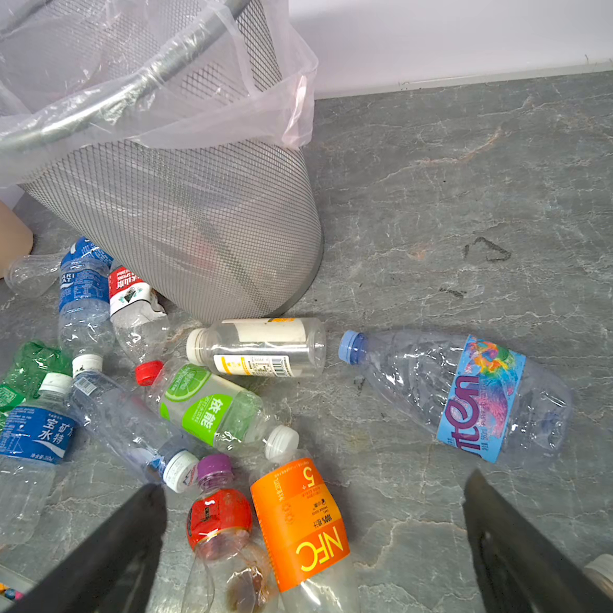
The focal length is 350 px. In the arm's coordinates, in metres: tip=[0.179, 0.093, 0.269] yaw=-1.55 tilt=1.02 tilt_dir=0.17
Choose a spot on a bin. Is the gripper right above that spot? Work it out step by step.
Bin: pixel (186, 217)
Spot straight below the gripper: (384, 518)
Error right in the image ≈ -0.116 m
Error up in the image ≈ 0.189 m
Image right, in the arm's axes = (cos(yaw), sin(yaw)) = (cos(-1.55), sin(-1.55)) = (0.021, -1.000)
Image up, in the arm's axes = (-sin(yaw), cos(yaw)) = (1.000, 0.021)
Move = error right * image right + error up * image up = -0.116 * (0.021, -1.000) + 0.189 * (1.000, 0.021) = (0.187, 0.120) m
Goal = tip + move = (0.179, 0.093) + (0.187, 0.120) = (0.366, 0.213) m
Length of the move = sqrt(0.187^2 + 0.120^2) = 0.222 m
Lined up (within 0.02 m)? 0.222 >= 0.02, so no
